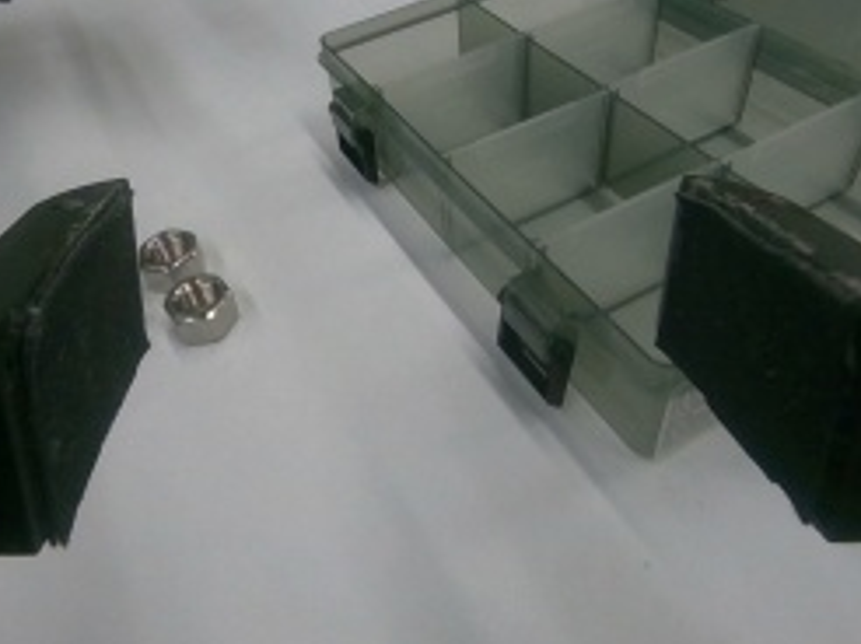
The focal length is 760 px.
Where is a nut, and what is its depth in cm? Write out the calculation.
Location: (204, 299)
Edges: (189, 277), (216, 341)
Size in pixels = sqrt((216 - 189)**2 + (341 - 277)**2) = 69 px
Real size ~ 2.4 cm
Distance from the camera = focal length * real size / size in pixels = 760 * 2.4 / 69 = 26.4 cm
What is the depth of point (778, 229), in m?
0.08
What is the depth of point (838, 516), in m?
0.07
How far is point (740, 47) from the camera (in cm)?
26.2
